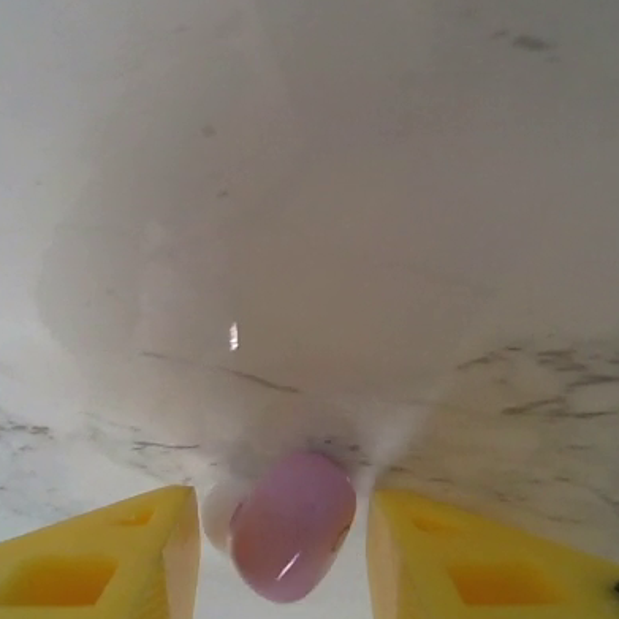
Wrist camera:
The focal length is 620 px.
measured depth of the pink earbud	0.09 m
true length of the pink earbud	0.02 m
